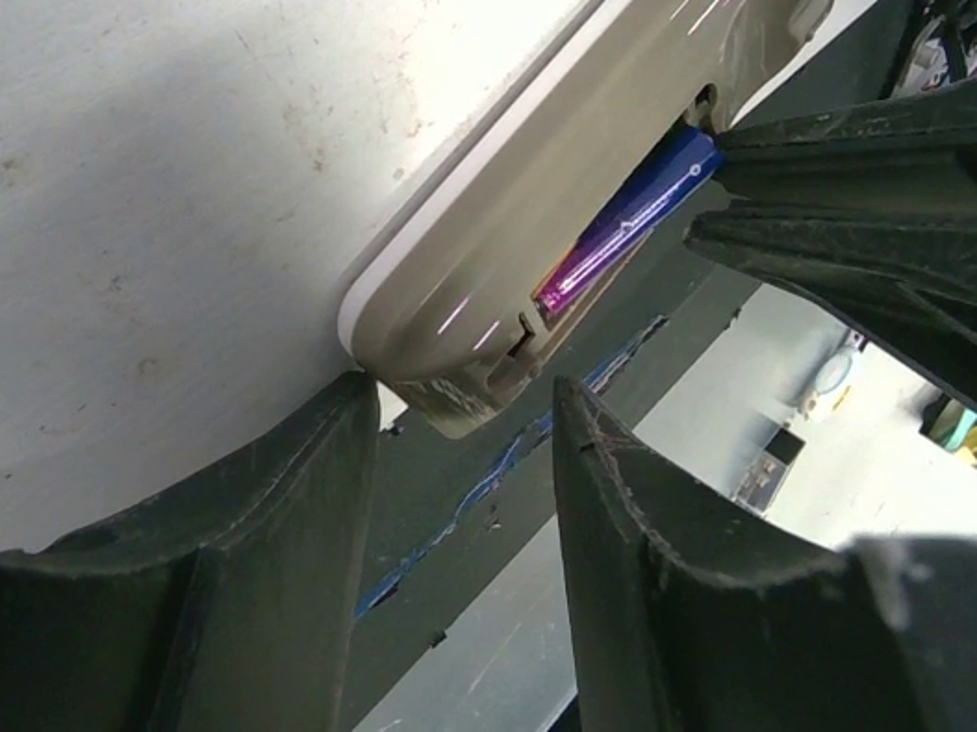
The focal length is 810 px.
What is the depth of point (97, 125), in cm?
8.5
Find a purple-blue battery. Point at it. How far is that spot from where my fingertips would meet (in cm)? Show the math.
Where the fingertips would meet: pixel (462, 388), depth ≈ 14.9 cm
Purple-blue battery: pixel (683, 162), depth ≈ 14.7 cm
Forward = object depth − fingertip depth = 14.7 − 14.9 = -0.2 cm
Right of the fingertips ≈ 4.0 cm
Down from the fingertips ≈ -4.2 cm
Distance = √(forward² + right² + down²) = √((-0.2)² + 4.0² + (-4.2)²) = 5.8 cm
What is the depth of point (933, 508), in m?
2.296
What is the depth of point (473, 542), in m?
0.244
